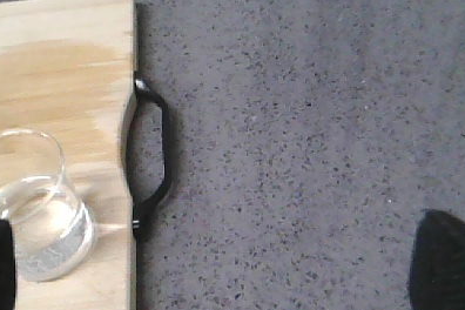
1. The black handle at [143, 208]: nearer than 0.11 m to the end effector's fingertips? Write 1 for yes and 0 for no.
0
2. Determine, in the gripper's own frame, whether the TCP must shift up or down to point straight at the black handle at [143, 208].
down
